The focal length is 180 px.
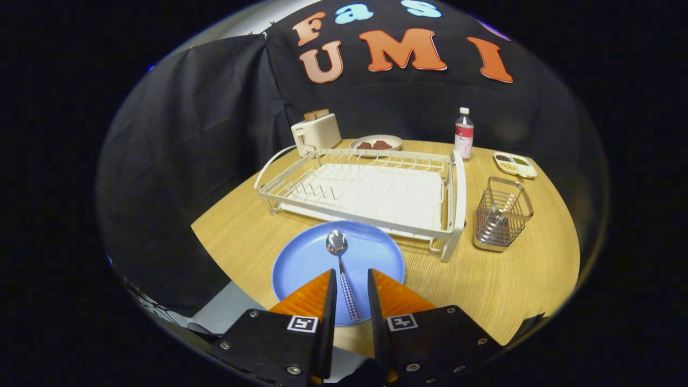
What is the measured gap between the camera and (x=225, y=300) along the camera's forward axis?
94.0 centimetres

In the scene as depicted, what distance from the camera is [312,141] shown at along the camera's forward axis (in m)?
0.61

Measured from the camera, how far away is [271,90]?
836mm

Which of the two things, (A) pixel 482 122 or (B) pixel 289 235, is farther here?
(A) pixel 482 122

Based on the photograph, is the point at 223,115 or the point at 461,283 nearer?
the point at 461,283

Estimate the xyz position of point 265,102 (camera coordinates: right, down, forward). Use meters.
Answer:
(-0.521, -0.703, 0.857)

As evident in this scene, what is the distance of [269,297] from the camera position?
216 mm

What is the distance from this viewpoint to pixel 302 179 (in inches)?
19.92

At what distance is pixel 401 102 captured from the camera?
2.077ft

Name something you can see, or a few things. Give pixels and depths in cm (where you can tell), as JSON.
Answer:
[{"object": "white wire dish rack", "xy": [365, 193]}, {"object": "square wire-mesh basket", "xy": [502, 215]}, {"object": "metal spoon", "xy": [338, 251], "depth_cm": 25.8}, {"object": "light wooden table", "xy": [510, 279]}, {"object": "small white divided tray", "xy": [515, 164]}, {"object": "white toaster", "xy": [317, 133], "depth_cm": 59.8}]

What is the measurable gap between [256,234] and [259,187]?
0.26 meters

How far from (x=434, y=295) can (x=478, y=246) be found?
114 millimetres

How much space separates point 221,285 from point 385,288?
5.102 feet

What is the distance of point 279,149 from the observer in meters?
1.05

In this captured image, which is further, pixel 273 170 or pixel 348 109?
pixel 348 109

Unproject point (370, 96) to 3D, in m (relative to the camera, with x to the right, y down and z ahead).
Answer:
(0.100, -0.555, 0.683)

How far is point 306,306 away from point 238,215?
46.1cm

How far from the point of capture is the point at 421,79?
50.5 cm
